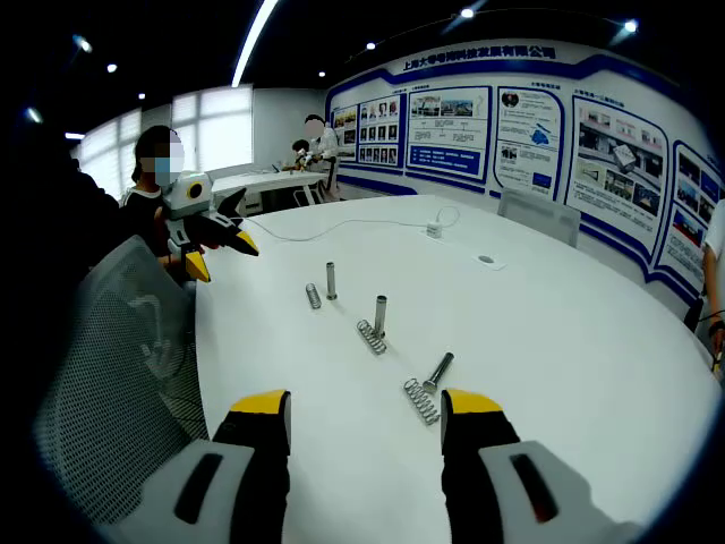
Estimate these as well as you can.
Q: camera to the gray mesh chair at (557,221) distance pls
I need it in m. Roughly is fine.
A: 0.81 meters
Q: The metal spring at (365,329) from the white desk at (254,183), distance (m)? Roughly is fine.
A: 2.17 meters
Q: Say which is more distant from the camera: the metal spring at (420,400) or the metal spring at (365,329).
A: the metal spring at (365,329)
